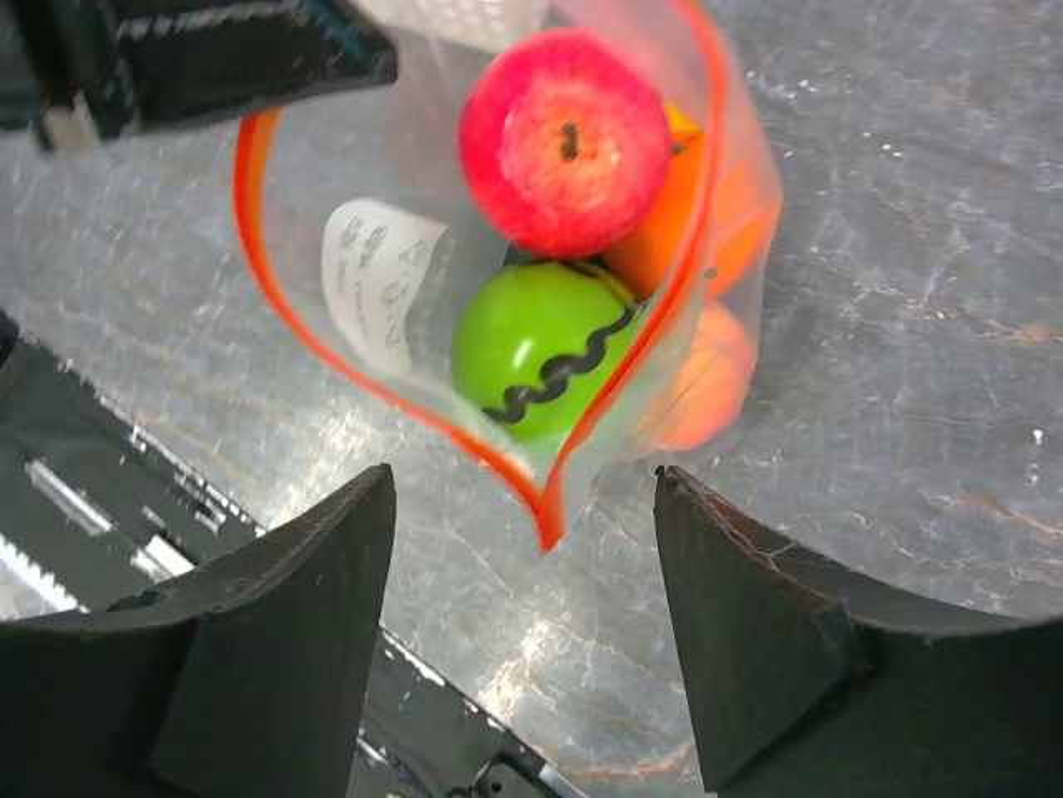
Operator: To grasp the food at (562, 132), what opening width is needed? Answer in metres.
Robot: 0.074 m
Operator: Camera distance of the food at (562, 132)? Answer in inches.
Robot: 8.6 in
